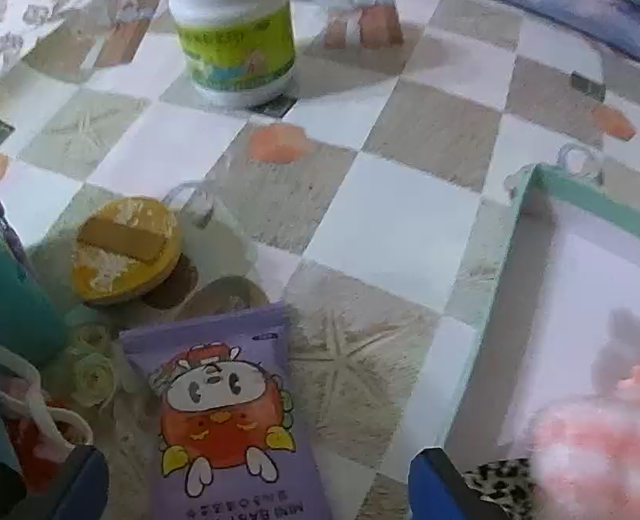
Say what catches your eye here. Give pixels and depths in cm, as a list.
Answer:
- white pill bottle (231, 8): 19.0 cm
- pink striped fluffy cloth (634, 459): 10.9 cm

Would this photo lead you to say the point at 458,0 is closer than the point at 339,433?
No

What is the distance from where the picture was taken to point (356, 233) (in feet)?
0.658

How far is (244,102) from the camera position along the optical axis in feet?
0.778

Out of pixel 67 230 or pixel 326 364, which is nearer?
pixel 326 364

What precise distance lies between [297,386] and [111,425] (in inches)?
2.83

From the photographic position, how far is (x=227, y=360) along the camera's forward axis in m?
0.154

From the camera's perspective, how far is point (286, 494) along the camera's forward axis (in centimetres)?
13.5

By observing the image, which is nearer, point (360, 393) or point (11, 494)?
point (11, 494)

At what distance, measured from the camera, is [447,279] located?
189mm

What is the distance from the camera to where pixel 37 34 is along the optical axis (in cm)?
31.8

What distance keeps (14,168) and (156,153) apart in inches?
3.56

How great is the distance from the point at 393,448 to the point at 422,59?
219 mm

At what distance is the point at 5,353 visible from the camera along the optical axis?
12.8cm

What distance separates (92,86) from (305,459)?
0.254 metres

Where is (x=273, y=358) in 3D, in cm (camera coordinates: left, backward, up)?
(1.5, -15.6, -3.3)

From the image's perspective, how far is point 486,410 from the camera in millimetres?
157

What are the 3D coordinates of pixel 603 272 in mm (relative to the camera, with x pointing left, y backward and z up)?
(-127, -186, -2)
